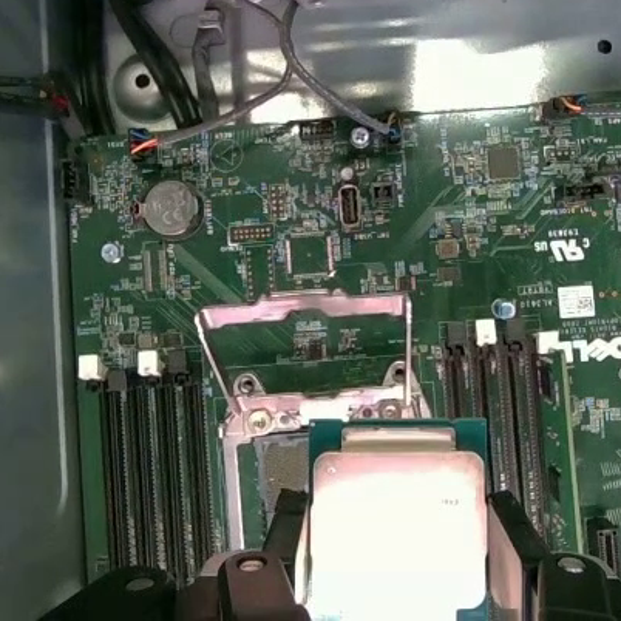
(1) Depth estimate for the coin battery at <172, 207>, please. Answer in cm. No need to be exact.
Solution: 22
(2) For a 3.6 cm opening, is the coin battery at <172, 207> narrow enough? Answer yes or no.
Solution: yes
